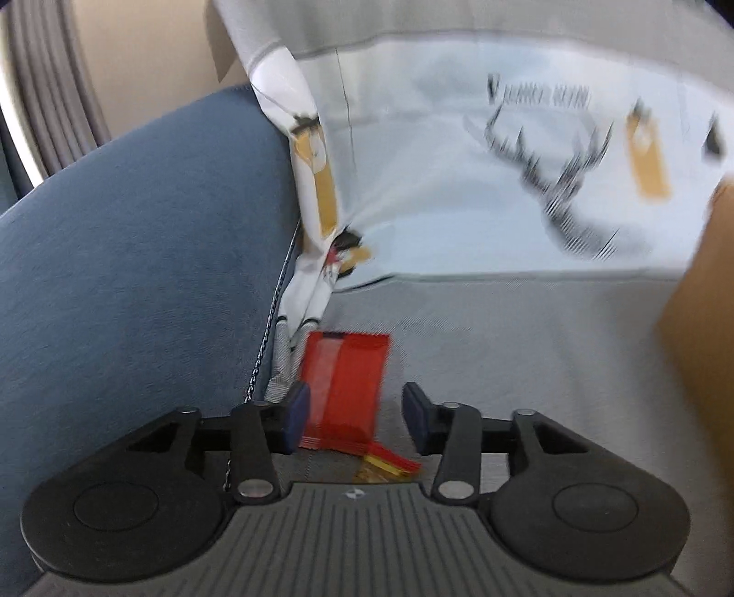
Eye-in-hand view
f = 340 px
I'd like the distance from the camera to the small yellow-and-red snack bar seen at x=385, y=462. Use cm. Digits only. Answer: 15.6
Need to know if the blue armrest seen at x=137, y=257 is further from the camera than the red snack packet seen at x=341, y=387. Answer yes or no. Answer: no
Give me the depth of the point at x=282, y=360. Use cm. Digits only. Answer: 21.1
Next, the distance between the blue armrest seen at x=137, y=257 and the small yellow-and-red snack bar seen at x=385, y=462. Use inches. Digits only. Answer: 5.7
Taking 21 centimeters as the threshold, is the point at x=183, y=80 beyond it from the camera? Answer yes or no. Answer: yes
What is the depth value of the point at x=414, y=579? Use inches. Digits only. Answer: 1.5
